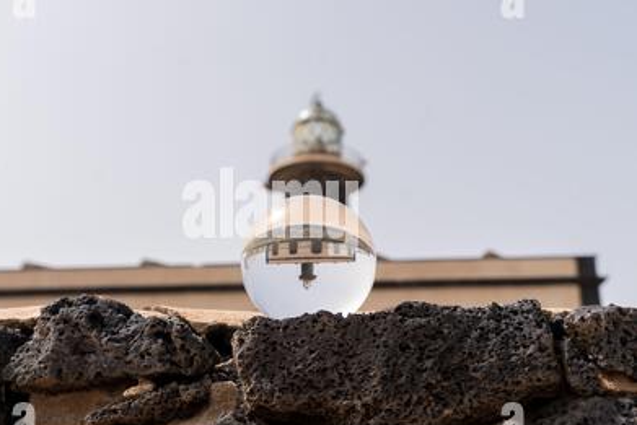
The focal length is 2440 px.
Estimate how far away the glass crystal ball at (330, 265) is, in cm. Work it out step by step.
Edges: (240, 260), (376, 260)
Physical span ≈ 7.9 cm
Span in the image = 376 - 240 = 136 px
Depth = focal length × physical span / span in the image = 2440 × 7.9 / 136 = 141.7 cm
